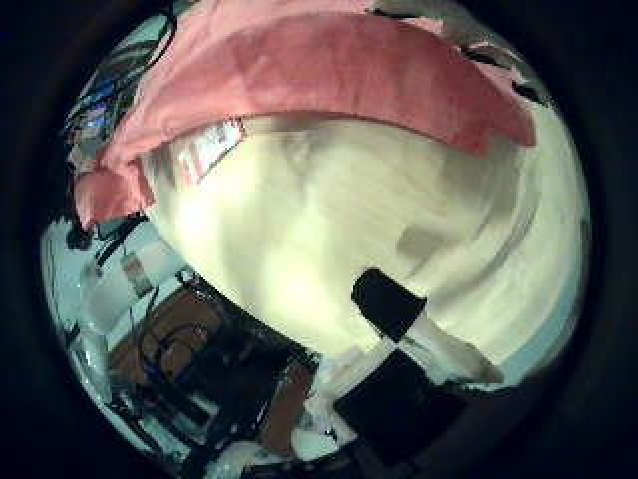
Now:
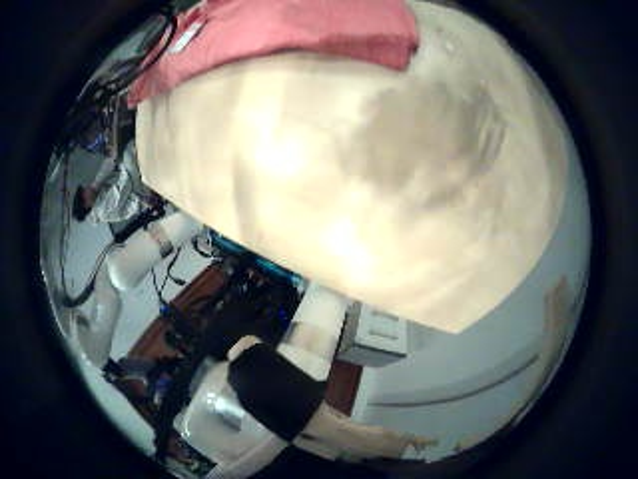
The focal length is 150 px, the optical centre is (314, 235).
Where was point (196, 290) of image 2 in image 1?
[178, 304]
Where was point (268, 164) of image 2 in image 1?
[311, 236]
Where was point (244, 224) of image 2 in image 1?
[250, 294]
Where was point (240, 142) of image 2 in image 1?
[259, 181]
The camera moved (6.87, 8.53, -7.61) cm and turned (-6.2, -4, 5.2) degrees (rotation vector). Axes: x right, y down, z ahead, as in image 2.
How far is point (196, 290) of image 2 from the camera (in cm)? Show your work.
In image 1: (178, 304)
Lens distortion: too large to triangulate
Depth by eye: about 133.8 cm
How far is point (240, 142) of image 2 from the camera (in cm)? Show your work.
In image 1: (259, 181)
Lens distortion: too large to triangulate
Depth by eye: about 18.4 cm
